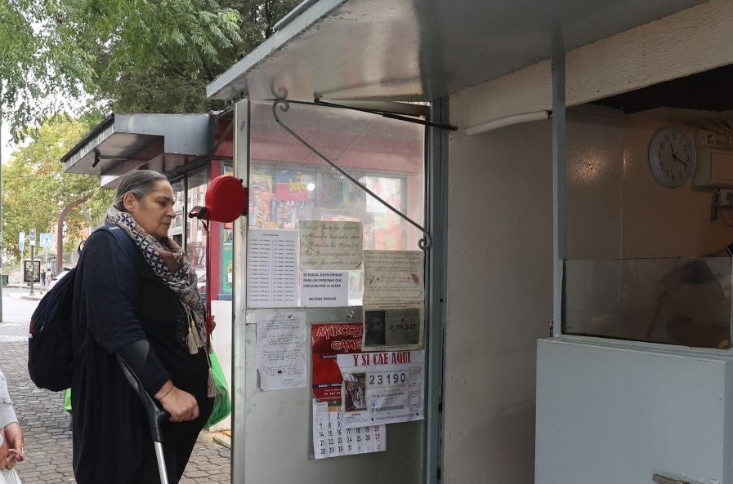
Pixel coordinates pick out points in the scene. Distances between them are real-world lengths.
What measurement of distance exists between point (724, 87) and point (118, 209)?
324 centimetres

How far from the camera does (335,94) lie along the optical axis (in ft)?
13.8

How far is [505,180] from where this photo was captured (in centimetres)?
479

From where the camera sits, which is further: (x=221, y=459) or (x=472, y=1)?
(x=221, y=459)

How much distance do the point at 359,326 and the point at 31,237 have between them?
5388 cm

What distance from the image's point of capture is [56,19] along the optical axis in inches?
361

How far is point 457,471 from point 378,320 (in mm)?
1027

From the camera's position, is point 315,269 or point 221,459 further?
point 221,459

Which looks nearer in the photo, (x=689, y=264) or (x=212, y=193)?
(x=689, y=264)

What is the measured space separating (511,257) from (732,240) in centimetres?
174

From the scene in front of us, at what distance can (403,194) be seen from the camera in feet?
15.0

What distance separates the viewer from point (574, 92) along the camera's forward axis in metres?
3.71

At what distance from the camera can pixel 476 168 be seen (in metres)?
4.66

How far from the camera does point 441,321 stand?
14.9 ft

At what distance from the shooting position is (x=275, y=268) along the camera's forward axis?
4.08 metres

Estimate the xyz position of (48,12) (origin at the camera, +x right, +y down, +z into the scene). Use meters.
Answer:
(-3.64, -2.62, 8.92)

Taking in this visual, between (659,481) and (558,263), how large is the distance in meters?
1.06

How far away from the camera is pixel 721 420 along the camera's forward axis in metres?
2.82

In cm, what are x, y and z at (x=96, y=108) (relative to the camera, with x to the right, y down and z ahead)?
(-497, -243, 1426)

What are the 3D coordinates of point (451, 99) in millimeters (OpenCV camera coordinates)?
(458, -792, 4579)

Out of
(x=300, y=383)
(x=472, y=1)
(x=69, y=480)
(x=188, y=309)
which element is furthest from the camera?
(x=69, y=480)

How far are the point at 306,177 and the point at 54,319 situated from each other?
1537mm

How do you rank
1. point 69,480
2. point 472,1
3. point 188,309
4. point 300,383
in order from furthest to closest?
1. point 69,480
2. point 300,383
3. point 188,309
4. point 472,1
